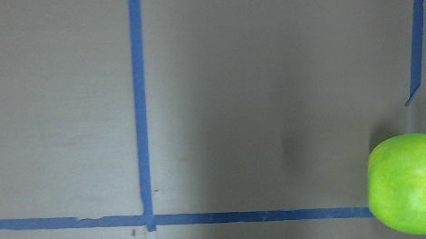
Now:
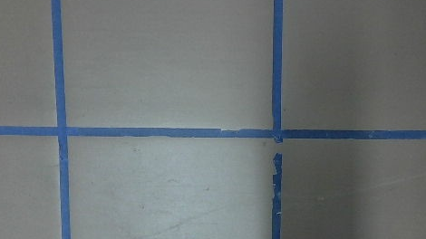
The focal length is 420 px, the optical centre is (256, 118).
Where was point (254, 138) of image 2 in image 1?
[120, 226]
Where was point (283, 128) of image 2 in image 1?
[155, 213]
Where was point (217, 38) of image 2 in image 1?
[64, 107]
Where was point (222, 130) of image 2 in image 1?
[79, 219]
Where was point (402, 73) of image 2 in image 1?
[298, 142]
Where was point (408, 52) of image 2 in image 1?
[303, 117]
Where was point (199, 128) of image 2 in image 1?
[51, 217]
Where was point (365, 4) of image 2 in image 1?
[248, 61]
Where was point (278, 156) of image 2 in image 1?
out of view
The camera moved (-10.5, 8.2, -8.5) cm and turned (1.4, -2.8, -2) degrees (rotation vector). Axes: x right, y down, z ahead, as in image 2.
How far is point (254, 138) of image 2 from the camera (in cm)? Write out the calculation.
In image 1: (120, 226)
Lens distortion: small
With the camera's turn undone = (120, 226) rotated by (-1.4, 2.8, 2) degrees = (138, 231)
Parallax in x = 138 - 254 = -116 px
Pixels from centre = 138 - 256 = -118 px
Depth = (focal length * move right - pixels from centre * move ahead) / parallax = (420 * (-10.5) - (-118) * (-8.5)) / (-116) = (-4410 - 1003) / (-116) = -5413 / (-116) = 46.7 cm
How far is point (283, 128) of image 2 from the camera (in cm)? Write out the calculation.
In image 1: (155, 213)
Lens distortion: small
With the camera's turn undone = (155, 213) rotated by (-1.4, 2.8, 2) degrees = (173, 220)
Parallax in x = 173 - 283 = -110 px
Pixels from centre = 173 - 256 = -83 px
Depth = (focal length * move right - pixels from centre * move ahead) / parallax = (420 * (-10.5) - (-83) * (-8.5)) / (-110) = (-4410 - 705.5) / (-110) = -5115.5 / (-110) = 46.5 cm
